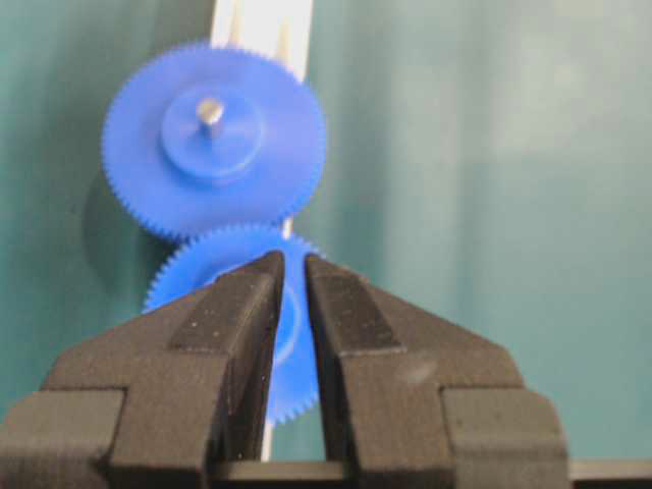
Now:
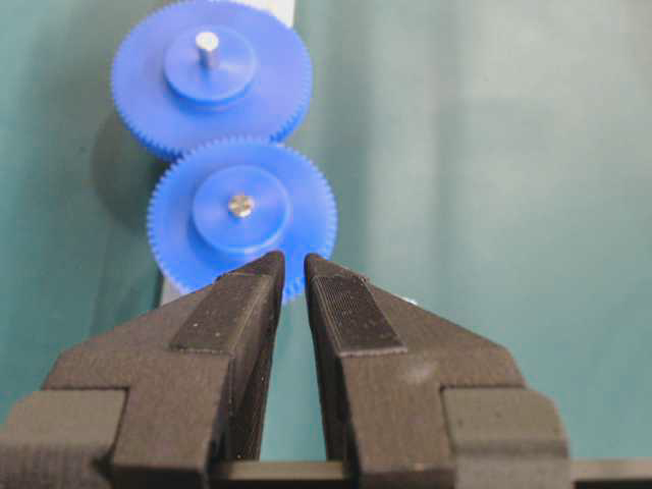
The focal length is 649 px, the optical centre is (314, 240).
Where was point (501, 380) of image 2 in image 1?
on the gripper
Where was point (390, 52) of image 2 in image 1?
[411, 98]
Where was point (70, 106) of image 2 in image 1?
[59, 160]
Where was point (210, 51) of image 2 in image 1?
[212, 123]
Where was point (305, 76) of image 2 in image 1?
[318, 144]
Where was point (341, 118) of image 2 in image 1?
[357, 176]
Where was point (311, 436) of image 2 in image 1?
out of view
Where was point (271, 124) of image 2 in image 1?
[280, 201]
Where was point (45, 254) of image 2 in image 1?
[32, 333]
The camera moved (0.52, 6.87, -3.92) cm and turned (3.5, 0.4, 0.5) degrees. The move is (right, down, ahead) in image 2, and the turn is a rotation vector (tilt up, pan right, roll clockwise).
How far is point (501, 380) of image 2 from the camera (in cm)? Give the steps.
Match in image 1: it moves with the camera, so can't triangulate
Depth ≈ 8.8 cm
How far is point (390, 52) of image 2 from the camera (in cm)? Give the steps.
Match in image 1: (411, 98)
Lens distortion: small
With the camera's turn undone = (411, 98) rotated by (-3.5, -0.4, -0.5) degrees = (404, 138)
Shift in y = 138 - 52 = 86 px
Pixels from centre = 138 - 240 = -102 px
Depth = (focal length · move down - pixels from centre · move ahead) / shift = (649 · 6.87 - (-102) · (-3.92)) / 86 = (4458.63 - 399.84) / 86 = 4058.79 / 86 = 47.2 cm
